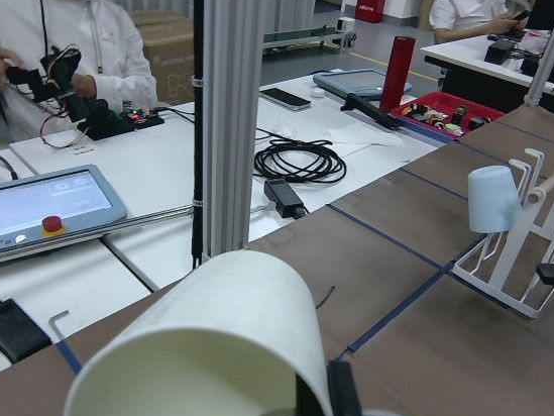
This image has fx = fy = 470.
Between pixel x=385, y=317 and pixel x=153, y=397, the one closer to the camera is pixel x=153, y=397.
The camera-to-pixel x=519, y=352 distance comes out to 23.1 inches.
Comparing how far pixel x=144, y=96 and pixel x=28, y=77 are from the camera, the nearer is pixel x=28, y=77.
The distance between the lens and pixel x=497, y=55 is 81.0 inches.
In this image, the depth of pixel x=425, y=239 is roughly 30.7 inches.
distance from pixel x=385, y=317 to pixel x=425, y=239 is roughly 8.3 inches
